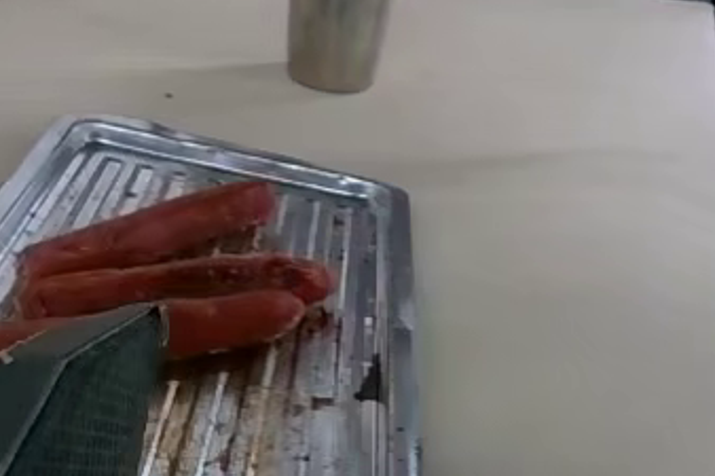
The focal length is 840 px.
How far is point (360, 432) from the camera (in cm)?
21.7
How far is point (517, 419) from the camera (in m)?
0.236
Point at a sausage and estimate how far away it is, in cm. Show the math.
Pixel: (89, 293)
Edges: (21, 292), (331, 276)
Apparent size = √((331 - 21)² + (292 - 276)²) = 310 px
Real size ≈ 8.8 cm
Depth = focal length × real size / apparent size = 840 × 8.8 / 310 = 23.8 cm
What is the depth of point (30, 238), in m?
0.260
